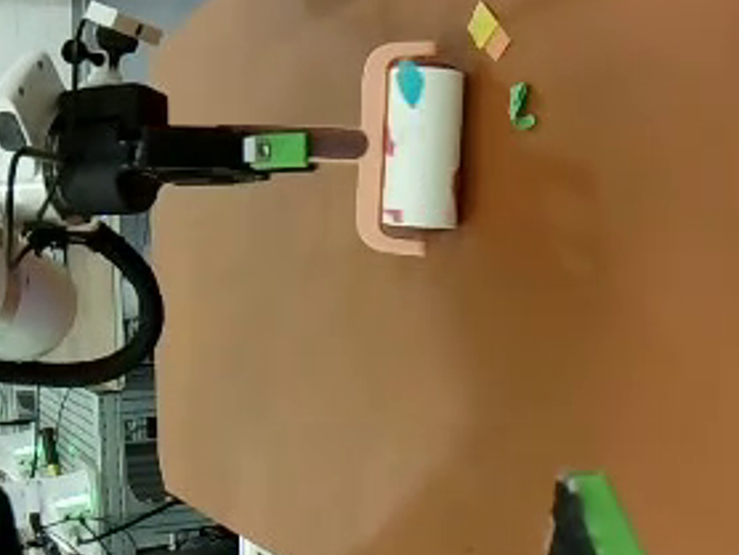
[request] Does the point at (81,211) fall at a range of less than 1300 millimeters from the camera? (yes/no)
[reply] Yes.
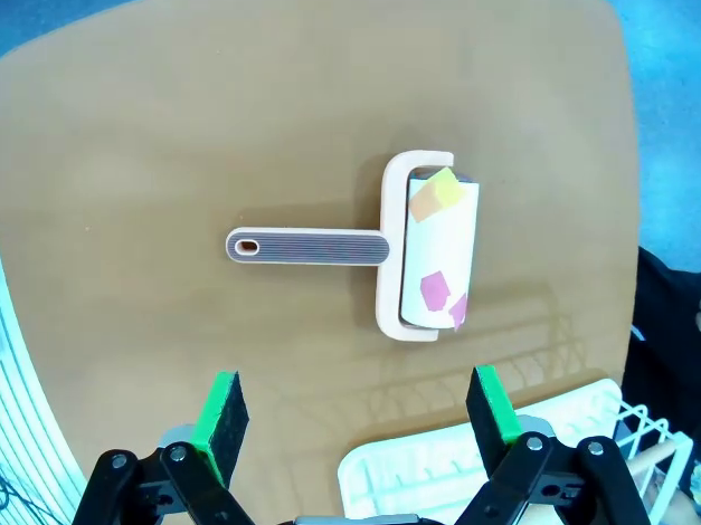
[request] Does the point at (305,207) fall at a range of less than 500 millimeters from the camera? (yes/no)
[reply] Yes.
